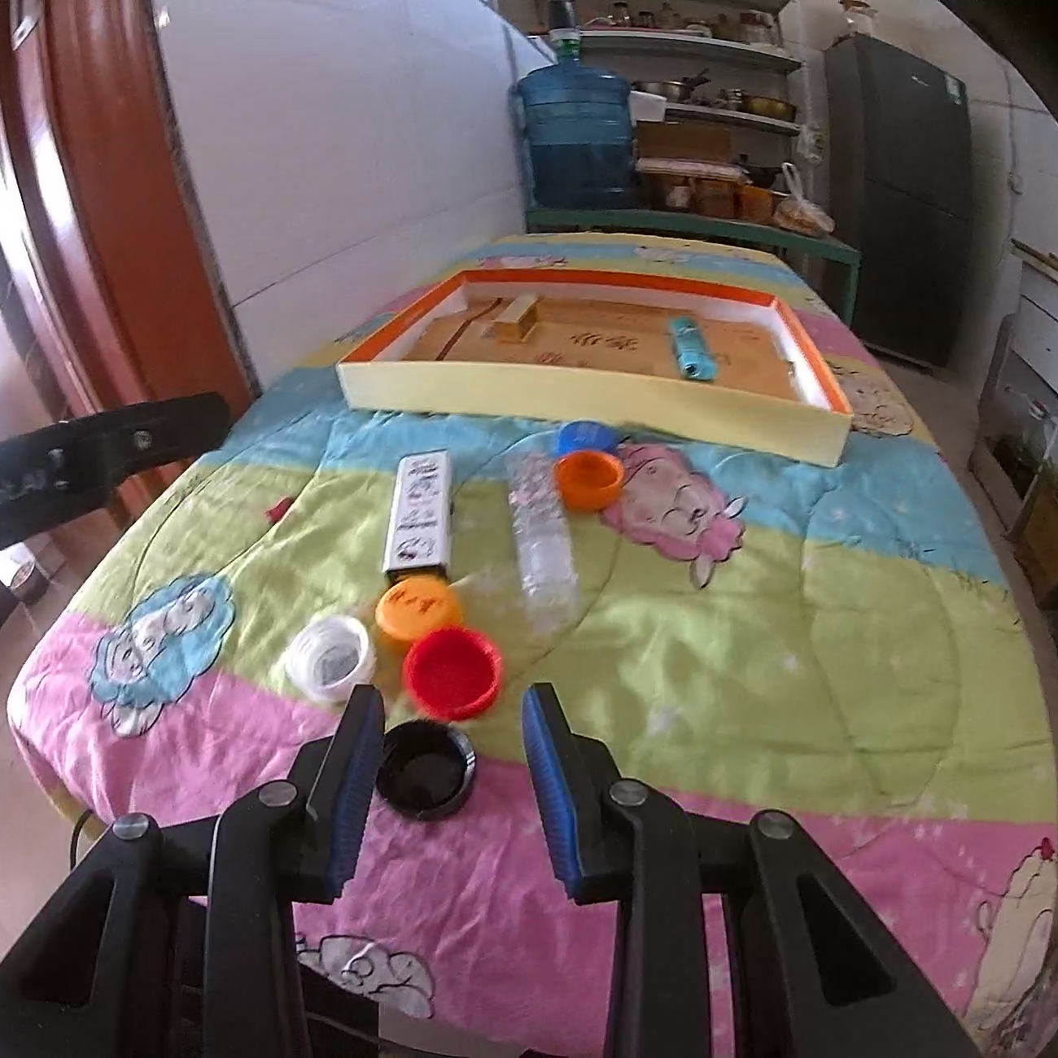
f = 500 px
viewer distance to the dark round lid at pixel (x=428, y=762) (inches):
6
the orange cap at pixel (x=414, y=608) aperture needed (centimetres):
3
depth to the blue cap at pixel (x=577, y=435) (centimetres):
23
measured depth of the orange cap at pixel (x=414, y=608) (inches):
7
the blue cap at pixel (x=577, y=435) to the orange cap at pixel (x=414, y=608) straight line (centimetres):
12
